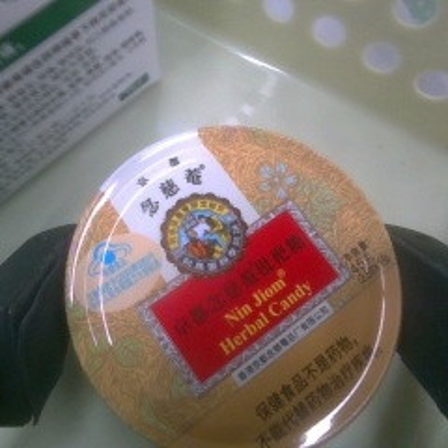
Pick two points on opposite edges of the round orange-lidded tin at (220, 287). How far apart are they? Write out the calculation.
Real size ≈ 5.9 cm
Edge pixels: (68, 287), (398, 287)
Size in pixels = 398 − 68 = 330 px
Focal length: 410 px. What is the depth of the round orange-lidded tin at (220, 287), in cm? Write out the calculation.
Depth = focal length × real size ÷ size in pixels = 410 × 5.9 ÷ 330 = 7.3 cm
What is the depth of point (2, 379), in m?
0.06
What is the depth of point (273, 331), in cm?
7.0
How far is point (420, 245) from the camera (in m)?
0.08
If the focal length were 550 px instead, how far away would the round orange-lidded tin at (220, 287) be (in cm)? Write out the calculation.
Depth = focal length × real size ÷ size in pixels = 550 × 5.9 ÷ 330 = 9.8 cm
